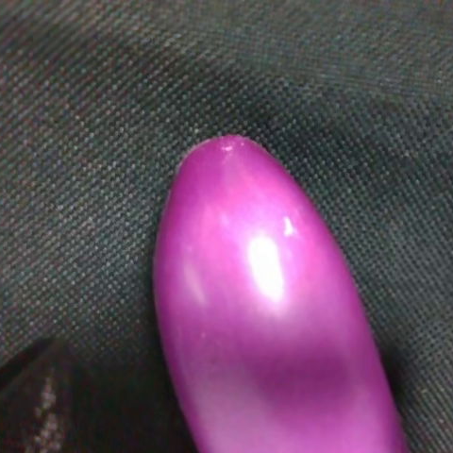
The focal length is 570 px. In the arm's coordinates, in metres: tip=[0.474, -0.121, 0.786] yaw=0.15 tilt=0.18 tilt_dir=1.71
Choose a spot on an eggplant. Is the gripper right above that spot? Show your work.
Eggplant: at (266, 321)
Where the gripper would land: (287, 367)
Error right in the image ≈ -0.004 m
Error up in the image ≈ 0.011 m
Image right, in the arm's axes = (cos(yaw), sin(yaw)) = (cos(0.15), sin(0.15)) = (0.989, 0.149)
Image up, in the arm's axes = (-sin(yaw), cos(yaw)) = (-0.149, 0.989)
Move = error right × image right + error up × image up = -0.004 × (0.989, 0.149) + 0.011 × (-0.149, 0.989) = (-0.006, 0.010) m
Target = tip + move = (0.474, -0.121) + (-0.006, 0.010) = (0.468, -0.111) m
Distance to move = √((-0.006)² + 0.010²) = 0.012 m
Lined up (within 0.02 m)? 0.012 < 0.02, so yes
